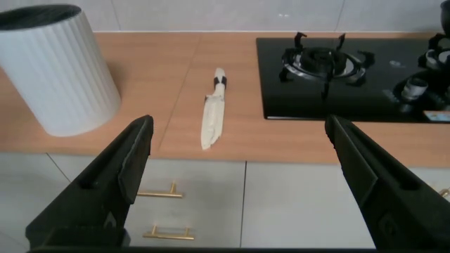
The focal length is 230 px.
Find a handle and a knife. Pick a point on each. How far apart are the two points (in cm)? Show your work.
Handle: at (172, 194), depth ≈ 47.9 cm
Knife: at (214, 100), depth ≈ 46.4 cm
Difference across the image ≈ 21.4 cm
Depth difference = 47.9 - 46.4 = 1.5 cm
Straight-line distance = √(difference across the image² + depth difference²) = √(21.4² + 1.5²) = 21.5 cm
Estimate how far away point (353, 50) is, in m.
0.67
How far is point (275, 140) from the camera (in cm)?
39.6
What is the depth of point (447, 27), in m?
0.57
